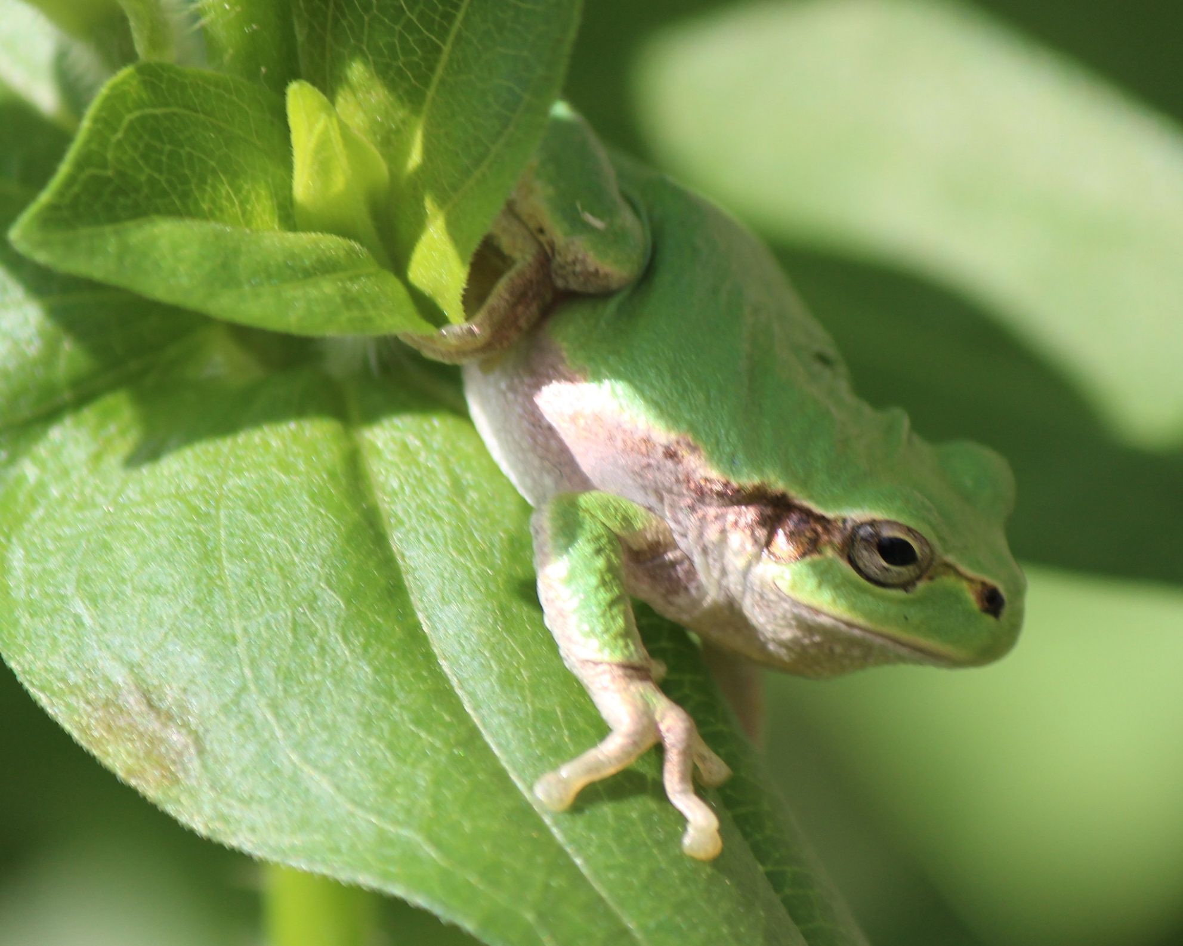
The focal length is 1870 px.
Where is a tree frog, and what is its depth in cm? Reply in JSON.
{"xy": [706, 461], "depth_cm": 8.7}
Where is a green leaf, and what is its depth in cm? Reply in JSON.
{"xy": [203, 213], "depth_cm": 7.8}
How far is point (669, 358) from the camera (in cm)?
8.8
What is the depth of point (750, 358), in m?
0.088
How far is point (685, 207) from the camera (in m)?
0.093
